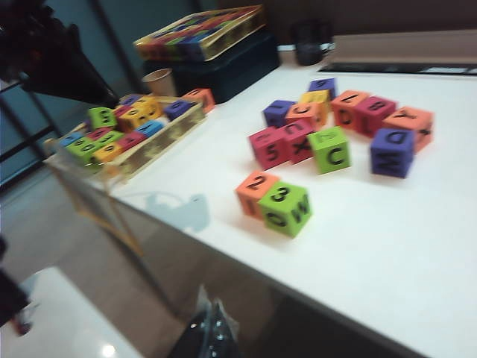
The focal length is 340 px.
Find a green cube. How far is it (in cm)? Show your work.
Pixel: (285, 208)
Opposite edges: (261, 198), (309, 217)
Size in pixels = √((309 − 261)² + (217 − 198)²) = 52 px
Physical size ≈ 7.3 cm
Distance from the camera = focal length × physical size / size in pixels = 340 × 7.3 / 52 = 47.7 cm
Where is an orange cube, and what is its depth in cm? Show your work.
Pixel: (199, 95)
Opposite edges: (192, 90), (214, 105)
Size in pixels = √((214 − 192)² + (105 − 90)²) = 27 px
Physical size ≈ 6.7 cm
Distance from the camera = focal length × physical size / size in pixels = 340 × 6.7 / 27 = 84.4 cm
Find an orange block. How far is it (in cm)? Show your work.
Pixel: (252, 189)
Opposite edges: (244, 213), (262, 172)
Size in pixels = √((262 − 244)² + (213 − 172)²) = 45 px
Physical size ≈ 6.7 cm
Distance from the camera = focal length × physical size / size in pixels = 340 × 6.7 / 45 = 50.6 cm
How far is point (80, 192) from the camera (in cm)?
85.2
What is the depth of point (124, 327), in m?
1.339
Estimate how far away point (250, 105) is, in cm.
82.3
